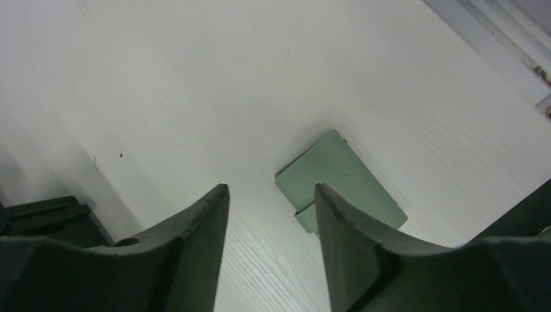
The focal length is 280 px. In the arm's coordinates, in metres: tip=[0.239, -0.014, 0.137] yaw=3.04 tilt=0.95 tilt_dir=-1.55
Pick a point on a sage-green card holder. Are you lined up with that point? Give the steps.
Sage-green card holder: at (329, 165)
Spot straight below the gripper: (294, 181)
Gap right in the picture ~ 0.034 m
Gap up in the picture ~ 0.015 m
Picture right, in the arm's axes = (cos(yaw), sin(yaw)) = (cos(3.04), sin(3.04)) = (-0.995, 0.101)
Picture up, in the arm's axes = (-sin(yaw), cos(yaw)) = (-0.101, -0.995)
Move = gap right * picture right + gap up * picture up = 0.034 * (-0.995, 0.101) + 0.015 * (-0.101, -0.995) = (-0.035, -0.011) m
Target = tip + move = (0.239, -0.014) + (-0.035, -0.011) = (0.204, -0.025) m
Distance to move = sqrt((-0.035)**2 + (-0.011)**2) = 0.037 m
Lined up (within 0.02 m)? 0.037 >= 0.02, so no
